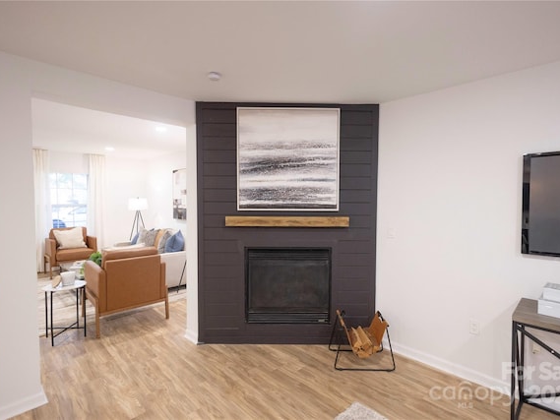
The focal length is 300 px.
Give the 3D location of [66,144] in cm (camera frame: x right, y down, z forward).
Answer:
(-382, -118, 548)

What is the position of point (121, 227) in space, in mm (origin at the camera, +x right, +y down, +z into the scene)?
(-3650, 411, 7018)

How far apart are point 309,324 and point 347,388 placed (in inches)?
30.1

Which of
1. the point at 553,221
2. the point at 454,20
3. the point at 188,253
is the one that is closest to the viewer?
the point at 454,20

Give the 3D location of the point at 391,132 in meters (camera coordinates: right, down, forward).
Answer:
(1.06, -0.74, 2.83)

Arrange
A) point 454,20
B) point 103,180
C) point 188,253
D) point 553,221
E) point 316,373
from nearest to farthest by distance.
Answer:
point 454,20 → point 553,221 → point 316,373 → point 188,253 → point 103,180

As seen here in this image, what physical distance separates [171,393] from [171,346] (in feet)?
2.52

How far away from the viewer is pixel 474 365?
236 cm

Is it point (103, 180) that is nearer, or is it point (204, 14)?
point (204, 14)

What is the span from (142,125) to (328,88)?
2769 millimetres

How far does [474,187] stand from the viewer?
2.36 meters

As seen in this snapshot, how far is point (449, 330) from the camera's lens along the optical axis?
2514 mm

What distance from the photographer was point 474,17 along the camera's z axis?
1501mm

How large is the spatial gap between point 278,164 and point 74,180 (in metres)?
5.66

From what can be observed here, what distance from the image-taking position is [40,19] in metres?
1.62

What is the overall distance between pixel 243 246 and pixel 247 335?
90 cm

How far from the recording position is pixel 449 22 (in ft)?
5.07

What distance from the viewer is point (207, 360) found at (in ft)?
8.91

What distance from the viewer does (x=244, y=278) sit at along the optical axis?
9.82ft

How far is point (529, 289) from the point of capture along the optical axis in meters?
2.11

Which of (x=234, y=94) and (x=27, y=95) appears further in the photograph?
(x=234, y=94)

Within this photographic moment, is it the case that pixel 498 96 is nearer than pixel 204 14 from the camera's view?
No

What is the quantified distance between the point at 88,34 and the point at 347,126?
2.09 metres
